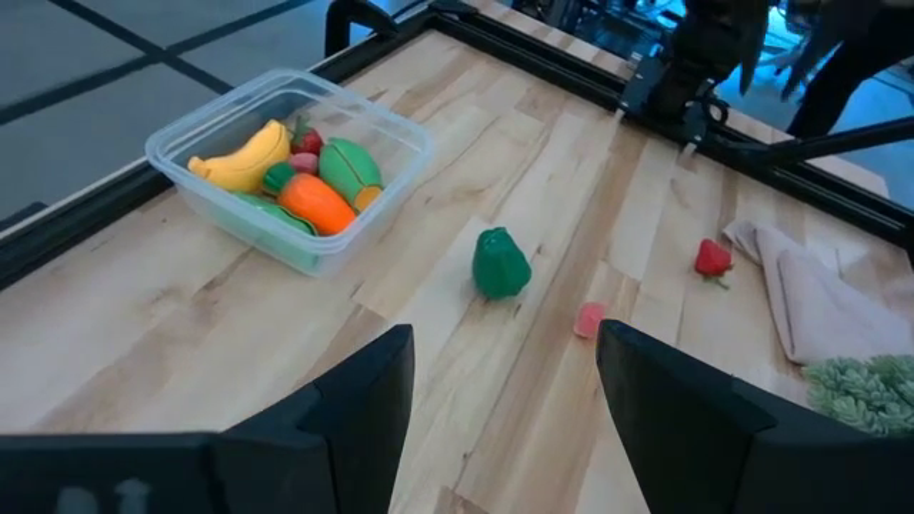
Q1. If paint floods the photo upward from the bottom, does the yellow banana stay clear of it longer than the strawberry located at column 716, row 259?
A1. yes

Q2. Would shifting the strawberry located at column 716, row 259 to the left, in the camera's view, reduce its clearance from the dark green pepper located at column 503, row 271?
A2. yes

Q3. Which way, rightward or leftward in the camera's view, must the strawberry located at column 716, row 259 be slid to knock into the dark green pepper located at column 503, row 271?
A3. leftward

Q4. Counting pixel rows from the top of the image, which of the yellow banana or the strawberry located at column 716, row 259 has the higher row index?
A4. the strawberry

